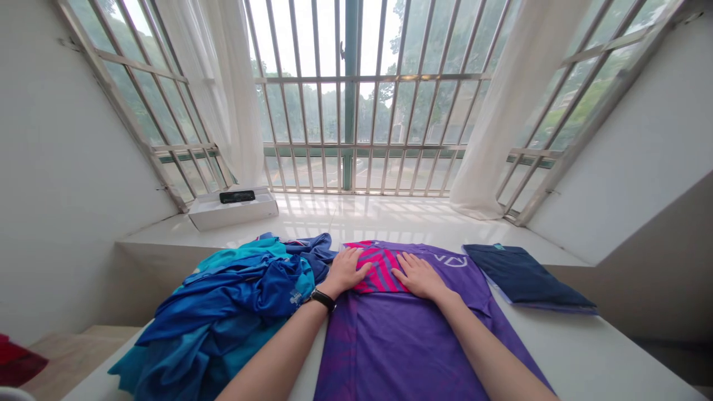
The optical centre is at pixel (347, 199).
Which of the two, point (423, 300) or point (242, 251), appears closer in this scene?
point (423, 300)

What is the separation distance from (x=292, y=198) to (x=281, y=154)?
41.3 cm

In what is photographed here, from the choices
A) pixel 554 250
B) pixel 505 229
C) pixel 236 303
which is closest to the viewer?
pixel 236 303

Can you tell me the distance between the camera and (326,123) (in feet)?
3.583

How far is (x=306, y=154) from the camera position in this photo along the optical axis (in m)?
1.112

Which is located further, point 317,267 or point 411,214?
point 411,214

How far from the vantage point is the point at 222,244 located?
2.822 feet

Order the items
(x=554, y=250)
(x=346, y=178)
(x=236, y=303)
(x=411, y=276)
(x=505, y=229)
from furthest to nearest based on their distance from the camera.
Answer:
(x=346, y=178), (x=505, y=229), (x=554, y=250), (x=411, y=276), (x=236, y=303)

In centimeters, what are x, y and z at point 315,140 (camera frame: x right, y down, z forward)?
(-19.6, -48.0, 105.5)

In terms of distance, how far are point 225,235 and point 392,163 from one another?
1.076 metres

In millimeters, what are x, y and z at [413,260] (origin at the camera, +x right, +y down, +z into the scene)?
(191, 230, 495)

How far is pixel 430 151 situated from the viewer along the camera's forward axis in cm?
105.6

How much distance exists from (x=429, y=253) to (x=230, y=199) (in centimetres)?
102.8

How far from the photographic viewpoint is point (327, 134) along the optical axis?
113.8cm

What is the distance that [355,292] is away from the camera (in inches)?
15.89

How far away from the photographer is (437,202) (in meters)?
1.103

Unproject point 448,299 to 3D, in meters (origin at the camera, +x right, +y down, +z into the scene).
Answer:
(0.204, 0.263, 0.345)

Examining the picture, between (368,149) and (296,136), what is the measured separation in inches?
17.73

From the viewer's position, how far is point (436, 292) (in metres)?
0.366

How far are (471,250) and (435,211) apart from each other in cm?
48.4

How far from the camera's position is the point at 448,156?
105.1 cm

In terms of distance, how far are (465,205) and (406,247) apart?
2.069ft

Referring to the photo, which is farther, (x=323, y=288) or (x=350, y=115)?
(x=350, y=115)
